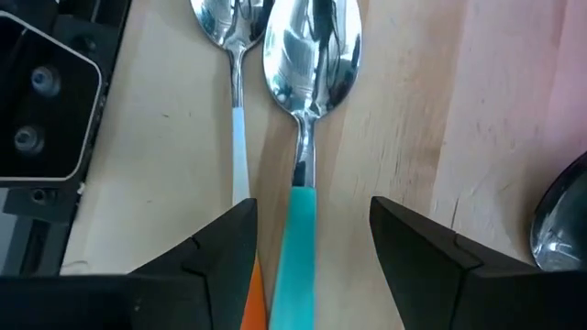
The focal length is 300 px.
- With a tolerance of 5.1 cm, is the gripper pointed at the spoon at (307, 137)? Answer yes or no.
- Yes.
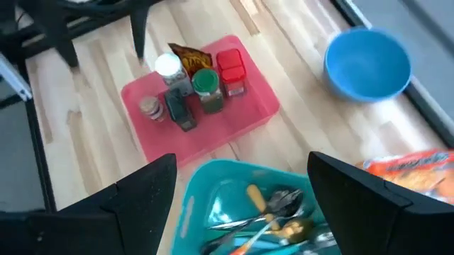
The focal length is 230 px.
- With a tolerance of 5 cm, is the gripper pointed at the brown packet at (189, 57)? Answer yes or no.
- No.
